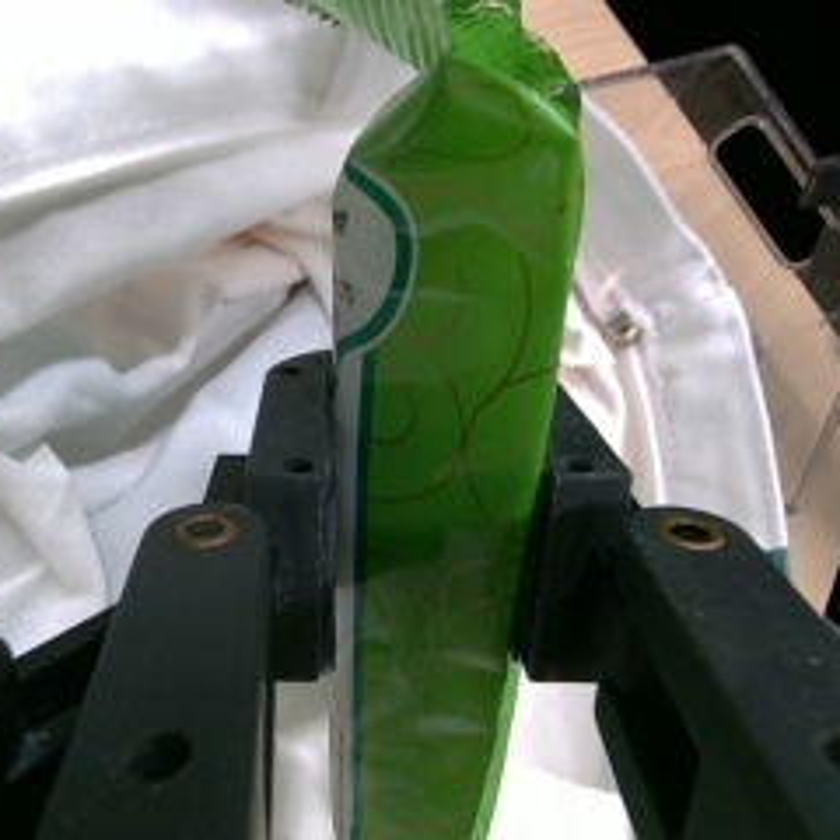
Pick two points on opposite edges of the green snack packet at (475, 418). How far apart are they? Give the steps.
Real size ≈ 2.2 cm
Endpoints: (341, 420), (548, 417)
Apparent size = √((548 - 341)² + (420 - 417)²) = 207 px
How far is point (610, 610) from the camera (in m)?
0.082
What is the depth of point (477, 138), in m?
0.068
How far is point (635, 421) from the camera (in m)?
0.215
